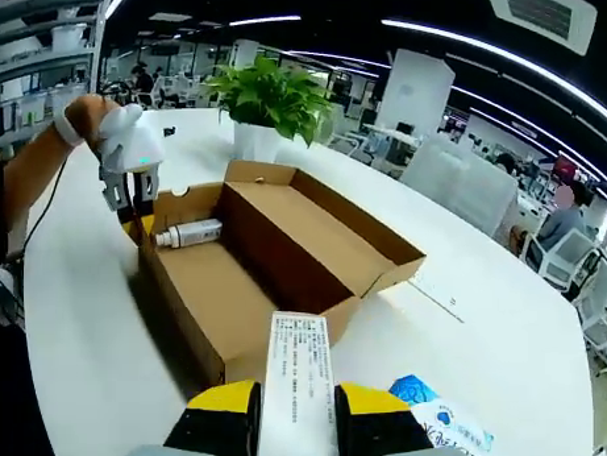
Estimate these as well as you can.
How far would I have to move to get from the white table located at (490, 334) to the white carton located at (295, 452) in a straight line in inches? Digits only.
20.0
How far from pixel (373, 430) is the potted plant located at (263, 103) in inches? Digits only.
29.6
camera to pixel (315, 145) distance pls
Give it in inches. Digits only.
50.0
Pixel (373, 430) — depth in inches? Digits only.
2.6
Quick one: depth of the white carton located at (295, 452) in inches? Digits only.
2.6
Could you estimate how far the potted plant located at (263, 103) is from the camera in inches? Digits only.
27.2
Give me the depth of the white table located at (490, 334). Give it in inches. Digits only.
16.0
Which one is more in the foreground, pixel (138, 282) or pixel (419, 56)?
pixel (138, 282)
